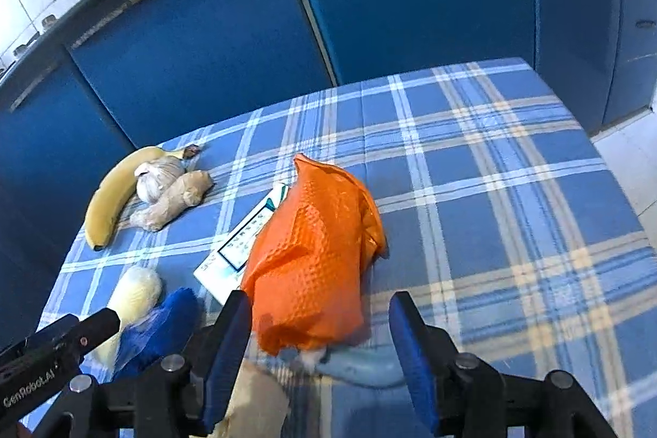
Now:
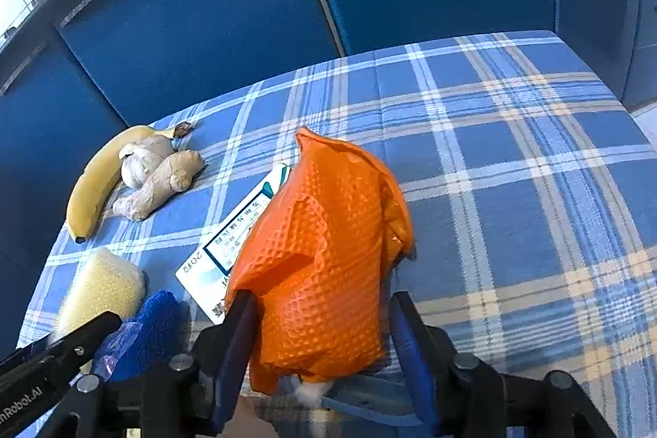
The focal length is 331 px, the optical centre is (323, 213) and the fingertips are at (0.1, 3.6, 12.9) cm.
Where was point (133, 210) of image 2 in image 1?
[149, 222]
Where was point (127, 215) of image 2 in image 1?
[143, 226]
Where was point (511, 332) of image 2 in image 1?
[464, 313]
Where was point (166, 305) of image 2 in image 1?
[186, 299]
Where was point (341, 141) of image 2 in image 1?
[329, 165]
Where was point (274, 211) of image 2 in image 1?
[277, 222]
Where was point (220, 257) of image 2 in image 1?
[232, 258]
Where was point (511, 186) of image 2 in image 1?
[469, 198]
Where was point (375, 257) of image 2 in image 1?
[355, 255]
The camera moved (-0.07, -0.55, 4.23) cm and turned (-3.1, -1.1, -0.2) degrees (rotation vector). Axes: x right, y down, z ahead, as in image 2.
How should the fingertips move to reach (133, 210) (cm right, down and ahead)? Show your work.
Match in image 1: (149, 222)
Lens distortion: too large to triangulate
Depth: about 23.5 cm
Right of the camera: about -15.2 cm
Down from the camera: about -0.2 cm
Offset = (right, down, depth) - fingertips = (-15.2, -0.2, 23.5) - (0.1, 3.6, 12.9) = (-15.3, -3.8, 10.6) cm
If I closed now, would that point be between the fingertips? no
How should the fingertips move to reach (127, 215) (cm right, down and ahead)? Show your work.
Match in image 1: (143, 226)
Lens distortion: too large to triangulate
Depth: about 23.8 cm
Right of the camera: about -16.1 cm
Down from the camera: about 0.1 cm
Offset = (right, down, depth) - fingertips = (-16.1, 0.1, 23.8) - (0.1, 3.6, 12.9) = (-16.2, -3.5, 10.9) cm
If I closed now, would that point be between the fingertips? no
